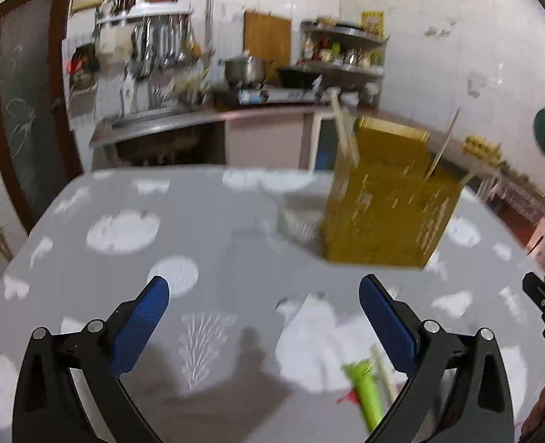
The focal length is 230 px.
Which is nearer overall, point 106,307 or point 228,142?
point 106,307

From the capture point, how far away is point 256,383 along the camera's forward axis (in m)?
0.160

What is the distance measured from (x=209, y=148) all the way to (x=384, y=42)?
1702 mm

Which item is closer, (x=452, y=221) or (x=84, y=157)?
(x=452, y=221)

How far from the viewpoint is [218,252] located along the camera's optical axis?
0.917ft

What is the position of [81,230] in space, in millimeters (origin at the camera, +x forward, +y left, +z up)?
(270, 296, -17)

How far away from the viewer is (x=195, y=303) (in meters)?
0.219

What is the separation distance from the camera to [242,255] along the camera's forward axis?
0.279m

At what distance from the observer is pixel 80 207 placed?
12.25 inches

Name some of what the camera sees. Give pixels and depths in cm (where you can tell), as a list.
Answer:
- yellow slotted utensil holder [387,199]: 22.0 cm
- pale chopstick [385,372]: 16.3 cm
- green-handled utensil [366,391]: 14.8 cm
- dark door [26,124]

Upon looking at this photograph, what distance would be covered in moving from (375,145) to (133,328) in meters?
0.295

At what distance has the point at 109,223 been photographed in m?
0.293

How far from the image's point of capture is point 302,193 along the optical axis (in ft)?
1.315

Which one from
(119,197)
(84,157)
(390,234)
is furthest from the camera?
(84,157)

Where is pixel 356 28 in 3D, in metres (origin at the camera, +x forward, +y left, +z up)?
(1.286, -0.696, 1.526)

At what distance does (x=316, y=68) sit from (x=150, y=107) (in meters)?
1.368

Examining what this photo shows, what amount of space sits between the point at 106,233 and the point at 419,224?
41.9cm

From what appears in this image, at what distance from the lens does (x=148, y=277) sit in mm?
235
